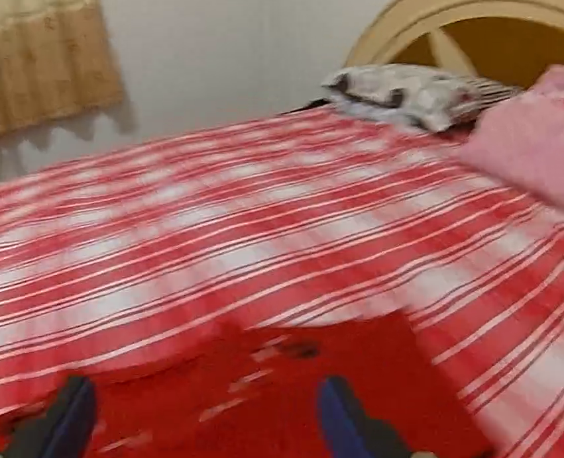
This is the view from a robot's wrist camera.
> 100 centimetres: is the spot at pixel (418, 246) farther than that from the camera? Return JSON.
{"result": false}
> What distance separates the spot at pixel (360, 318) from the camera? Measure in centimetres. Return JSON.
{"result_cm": 39.1}
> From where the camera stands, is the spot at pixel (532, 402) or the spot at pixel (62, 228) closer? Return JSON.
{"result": "spot at pixel (532, 402)"}
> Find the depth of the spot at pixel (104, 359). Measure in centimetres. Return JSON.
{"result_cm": 34.8}
